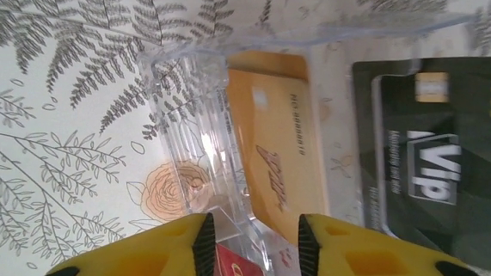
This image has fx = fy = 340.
Prompt: If I want the fingers aimed exactly at the gold VIP card located at [269, 105], how do I shift them without going forward?
Response: Shift it 0.6 cm to the right and 1.4 cm up.

Prompt: The black VIP card located at [439, 126] on the left side of the tool?
Response: no

Prompt: Looking through the gripper camera, what's the vertical distance between the gripper's aim line and the black VIP card located at [439, 126]?
Response: Shift 1.2 cm up to line up.

Prompt: After going 9 cm forward, am I still short of the gold VIP card located at [269, 105]?
Response: no

Prompt: Along the line the hand is pointing, how far ahead of the fingertips does the black VIP card located at [439, 126] lie?
Response: 3.7 cm forward.

